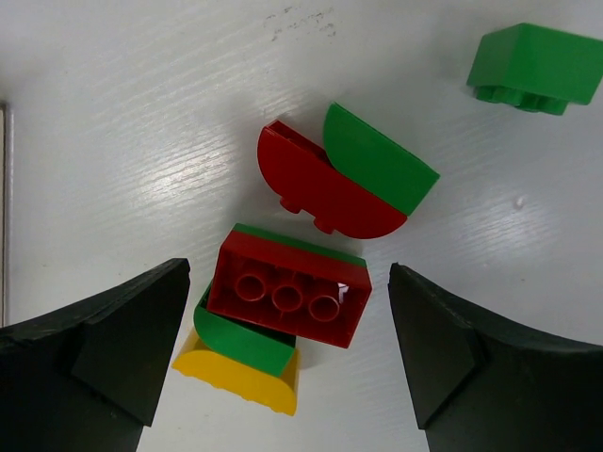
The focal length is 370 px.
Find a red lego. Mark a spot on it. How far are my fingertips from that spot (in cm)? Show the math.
Where the fingertips would meet: pixel (286, 270), depth: about 14.9 cm
Red lego: pixel (296, 169), depth: about 13.6 cm
Forward = object depth - fingertip depth = 13.6 - 14.9 = -1.3 cm
Right of the fingertips: about 0.4 cm
Down from the fingertips: about -3.9 cm
Distance = sqrt(forward^2 + right^2 + down^2) = sqrt((-1.3)^2 + 0.4^2 + (-3.9)^2) = 4.1 cm
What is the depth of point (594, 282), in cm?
17.7
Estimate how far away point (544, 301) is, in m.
0.182
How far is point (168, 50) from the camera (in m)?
0.153
